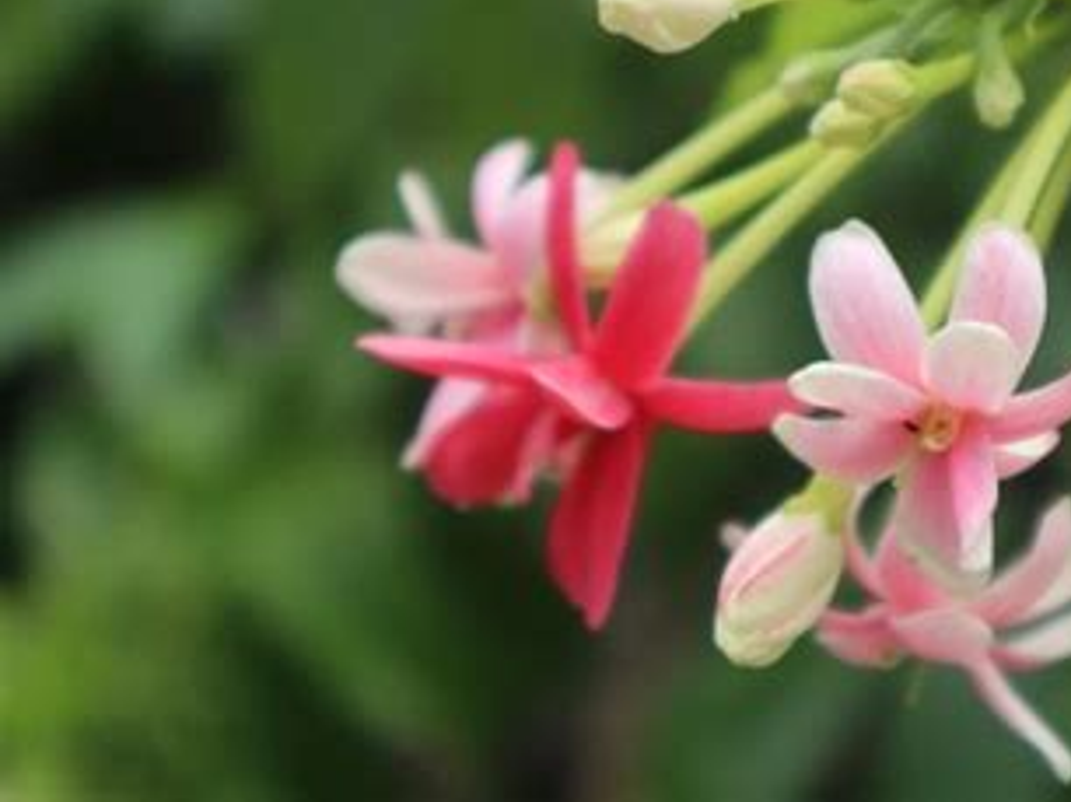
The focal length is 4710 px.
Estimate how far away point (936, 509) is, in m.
0.370
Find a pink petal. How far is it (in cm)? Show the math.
Pixel: (565, 246)
Edge pixels: (561, 145), (575, 348)
Span in the image = √((575 − 561)² + (348 − 145)²) = 203 px
Real span ≈ 1.7 cm
Distance = focal length × real span ÷ span in the image = 4710 × 1.7 ÷ 203 = 39.4 cm
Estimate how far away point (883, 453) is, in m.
0.370
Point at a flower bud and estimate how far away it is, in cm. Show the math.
Pixel: (775, 586)
Edge pixels: (733, 660), (820, 513)
Span in the image = √((820 − 733)² + (660 − 513)²) = 171 px
Real span ≈ 1.4 cm
Distance = focal length × real span ÷ span in the image = 4710 × 1.4 ÷ 171 = 38.6 cm
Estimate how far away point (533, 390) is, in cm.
39.2
